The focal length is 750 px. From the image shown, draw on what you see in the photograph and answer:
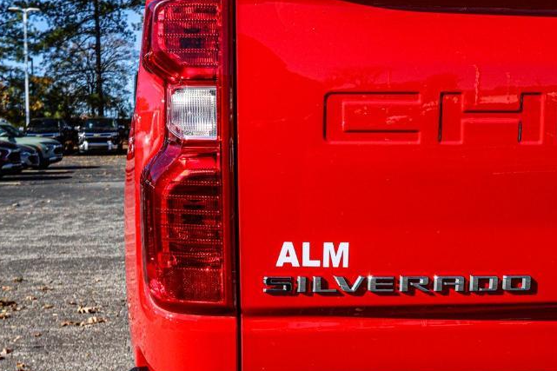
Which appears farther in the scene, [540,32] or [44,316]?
[44,316]

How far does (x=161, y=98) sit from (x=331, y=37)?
437mm

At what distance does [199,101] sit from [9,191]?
1610 centimetres

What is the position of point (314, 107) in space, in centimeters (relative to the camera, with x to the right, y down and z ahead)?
(8, -18, 174)

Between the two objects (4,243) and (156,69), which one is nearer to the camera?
(156,69)

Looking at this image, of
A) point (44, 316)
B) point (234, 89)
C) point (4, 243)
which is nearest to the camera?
point (234, 89)

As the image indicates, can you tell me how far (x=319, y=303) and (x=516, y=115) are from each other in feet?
2.12

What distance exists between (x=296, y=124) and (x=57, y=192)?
611 inches

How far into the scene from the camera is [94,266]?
8194 millimetres

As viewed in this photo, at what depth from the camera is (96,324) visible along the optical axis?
584 centimetres

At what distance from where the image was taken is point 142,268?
1.95 metres

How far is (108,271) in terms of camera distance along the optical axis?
7903mm

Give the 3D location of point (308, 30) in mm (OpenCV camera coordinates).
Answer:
(69, -358, 1744)

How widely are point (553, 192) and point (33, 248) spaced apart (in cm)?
849

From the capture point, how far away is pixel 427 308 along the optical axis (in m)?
1.83

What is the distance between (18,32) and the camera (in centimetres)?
4148

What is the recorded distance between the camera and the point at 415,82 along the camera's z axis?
5.70 feet

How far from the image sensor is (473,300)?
71.8 inches

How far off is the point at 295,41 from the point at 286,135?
0.71 feet

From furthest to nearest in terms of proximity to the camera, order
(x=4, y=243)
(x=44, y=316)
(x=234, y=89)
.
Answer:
1. (x=4, y=243)
2. (x=44, y=316)
3. (x=234, y=89)

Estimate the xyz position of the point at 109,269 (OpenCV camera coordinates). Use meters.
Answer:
(-1.80, 0.90, 7.99)

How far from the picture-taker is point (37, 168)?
957 inches

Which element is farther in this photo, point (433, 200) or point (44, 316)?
point (44, 316)
